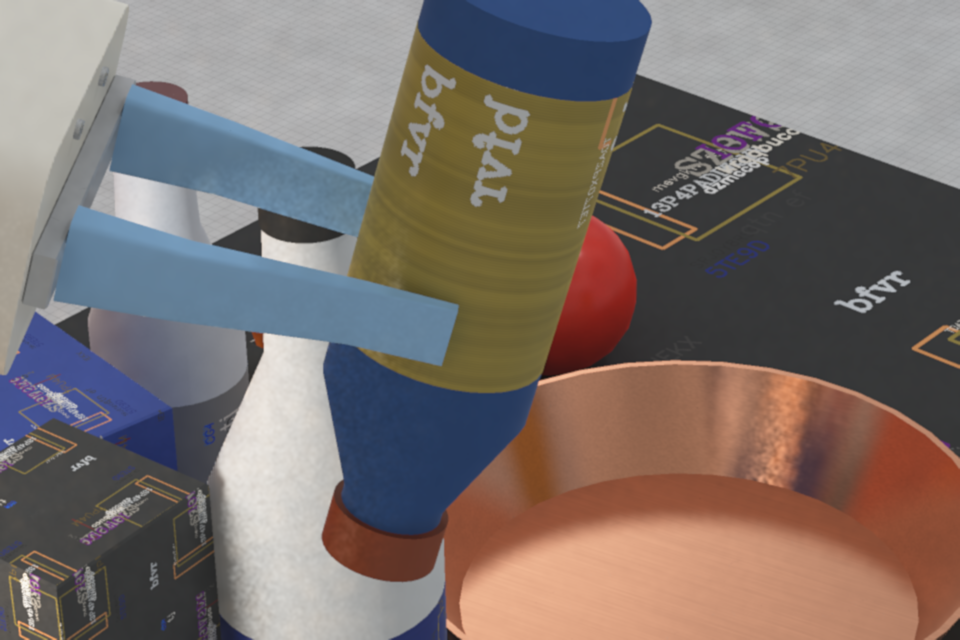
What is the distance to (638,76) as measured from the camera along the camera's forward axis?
158.9cm

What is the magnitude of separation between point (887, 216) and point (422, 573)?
76.8 centimetres

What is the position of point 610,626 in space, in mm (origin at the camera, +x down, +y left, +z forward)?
(123, -52, 1145)

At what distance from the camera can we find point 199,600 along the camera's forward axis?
35.50 inches

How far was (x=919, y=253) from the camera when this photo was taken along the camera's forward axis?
1411 millimetres

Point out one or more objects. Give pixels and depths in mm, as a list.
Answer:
- bottle (477, 244): 658 mm

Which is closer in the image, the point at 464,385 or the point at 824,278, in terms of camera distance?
the point at 464,385

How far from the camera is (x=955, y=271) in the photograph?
139.5 cm

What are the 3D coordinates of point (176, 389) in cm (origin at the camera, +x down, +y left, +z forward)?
(2.6, 11.5, 108.2)

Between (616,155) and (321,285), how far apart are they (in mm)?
862

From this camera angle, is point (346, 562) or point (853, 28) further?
point (853, 28)

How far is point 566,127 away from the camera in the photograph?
2.125ft

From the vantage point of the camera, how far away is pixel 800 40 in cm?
303.9

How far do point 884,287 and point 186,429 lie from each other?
1.405 feet

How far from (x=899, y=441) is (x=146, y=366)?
32.7cm

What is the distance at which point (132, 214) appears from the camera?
1.06 meters

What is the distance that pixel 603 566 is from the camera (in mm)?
1181

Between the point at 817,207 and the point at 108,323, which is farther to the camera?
the point at 817,207
